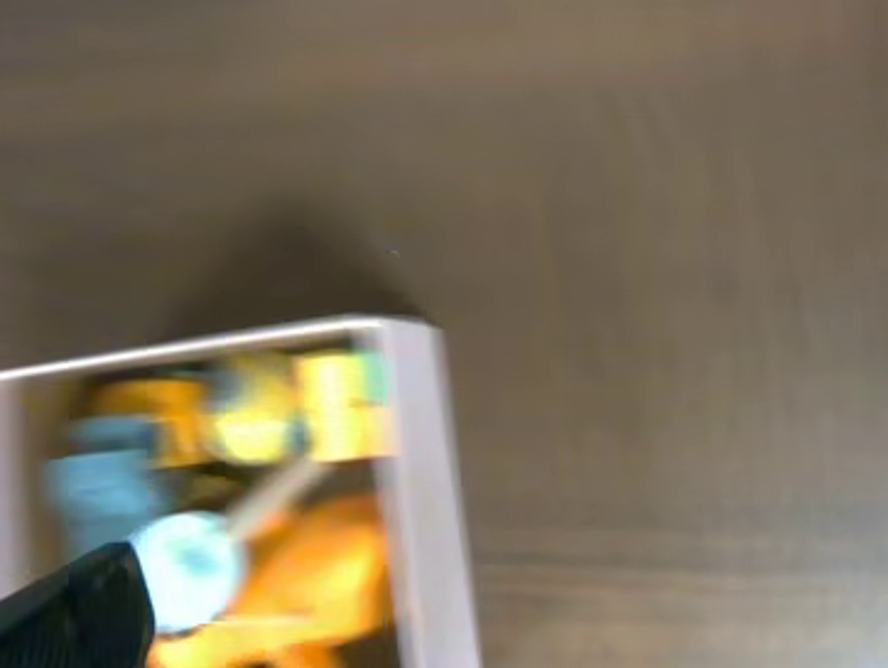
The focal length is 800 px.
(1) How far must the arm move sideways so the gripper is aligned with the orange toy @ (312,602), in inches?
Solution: left: 4.0 in
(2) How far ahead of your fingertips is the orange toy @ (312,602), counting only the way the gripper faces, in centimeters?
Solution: about 19.6 cm
